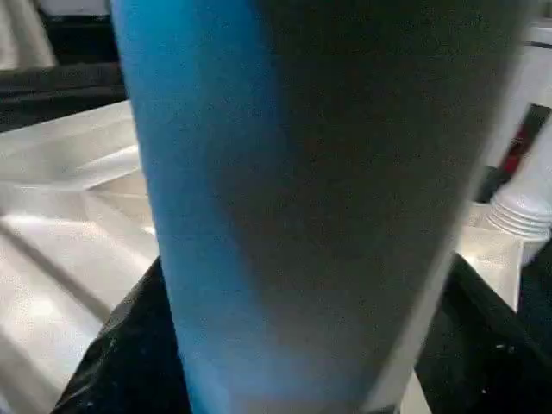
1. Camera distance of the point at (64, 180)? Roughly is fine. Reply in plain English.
34 cm from the camera.
